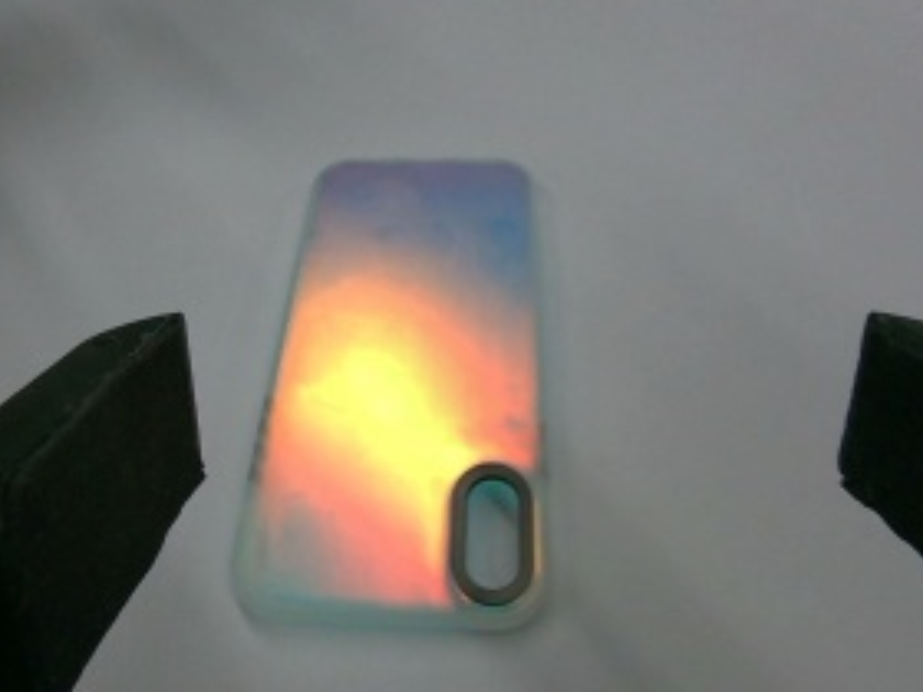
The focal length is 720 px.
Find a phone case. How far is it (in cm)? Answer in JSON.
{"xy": [400, 420], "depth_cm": 19.9}
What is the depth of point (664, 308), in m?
0.22
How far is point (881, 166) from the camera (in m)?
0.26
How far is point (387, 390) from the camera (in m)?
0.20
